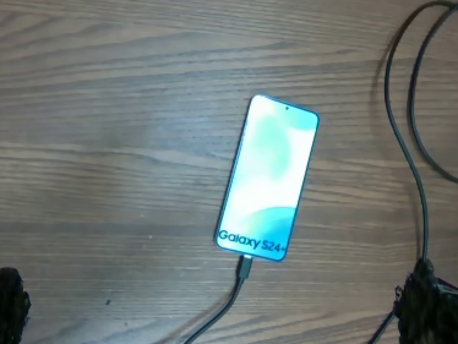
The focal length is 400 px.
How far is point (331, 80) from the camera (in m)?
0.428
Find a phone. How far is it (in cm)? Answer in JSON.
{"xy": [281, 125], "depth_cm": 40.5}
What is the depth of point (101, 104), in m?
0.379
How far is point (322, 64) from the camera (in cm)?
42.6
